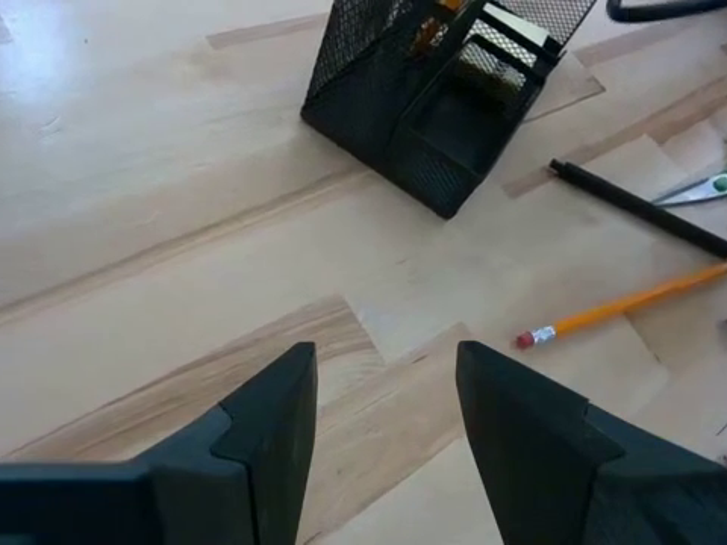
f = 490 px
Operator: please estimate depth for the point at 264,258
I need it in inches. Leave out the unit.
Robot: 9.2
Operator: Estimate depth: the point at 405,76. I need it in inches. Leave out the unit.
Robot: 12.3
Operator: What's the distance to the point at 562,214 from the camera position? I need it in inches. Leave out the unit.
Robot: 12.0
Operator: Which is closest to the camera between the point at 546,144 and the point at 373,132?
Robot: point at 373,132
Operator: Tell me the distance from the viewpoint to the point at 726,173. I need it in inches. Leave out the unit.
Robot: 14.6
